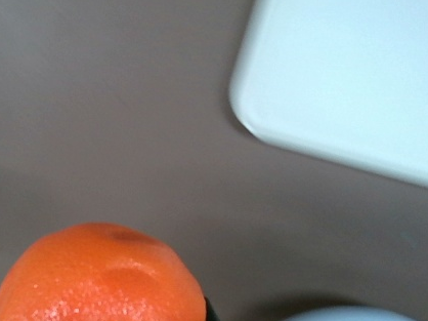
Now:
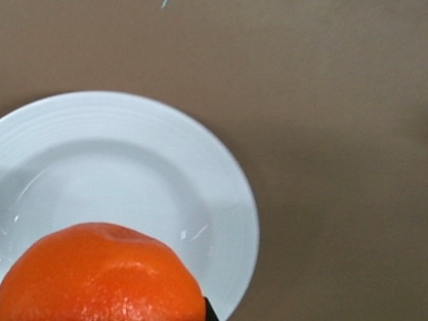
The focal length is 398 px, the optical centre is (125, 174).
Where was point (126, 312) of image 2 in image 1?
moved
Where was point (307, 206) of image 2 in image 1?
out of view
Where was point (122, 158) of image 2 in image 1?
out of view
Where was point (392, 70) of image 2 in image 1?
out of view
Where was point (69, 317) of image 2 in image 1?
moved
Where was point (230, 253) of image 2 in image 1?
out of view
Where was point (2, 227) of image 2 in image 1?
out of view
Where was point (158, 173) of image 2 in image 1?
out of view
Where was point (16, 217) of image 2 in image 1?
out of view
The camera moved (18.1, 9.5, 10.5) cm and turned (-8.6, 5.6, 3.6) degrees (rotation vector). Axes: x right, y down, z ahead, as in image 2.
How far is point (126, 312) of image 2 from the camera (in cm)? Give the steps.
Same point in image 1: it moved, so can't triangulate
Depth by eye ≈ 11.0 cm
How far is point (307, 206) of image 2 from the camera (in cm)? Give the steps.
Same point in image 1: out of view, so can't triangulate
Depth by eye ≈ 29.9 cm
